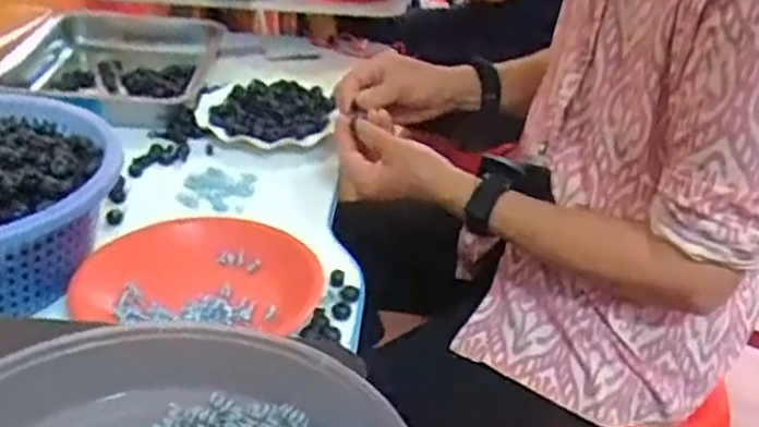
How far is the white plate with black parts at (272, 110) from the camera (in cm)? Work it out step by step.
Edge pixels: (194, 114), (334, 114)
Physical span ≈ 16.7 cm
Apparent span = 334 - 194 = 140 px
Focal length ≈ 810 px
Depth = focal length × physical span / apparent span = 810 × 16.7 / 140 = 96.6 cm
